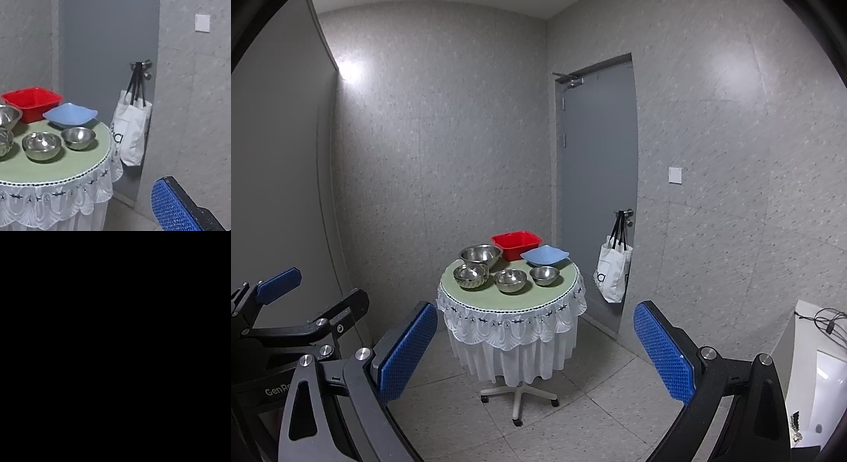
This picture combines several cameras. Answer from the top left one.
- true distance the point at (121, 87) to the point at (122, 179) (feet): 2.2
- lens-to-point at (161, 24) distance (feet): 4.8
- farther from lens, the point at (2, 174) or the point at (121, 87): point at (121, 87)
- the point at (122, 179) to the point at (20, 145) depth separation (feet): 2.9
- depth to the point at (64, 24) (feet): 6.6
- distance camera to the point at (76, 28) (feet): 6.4
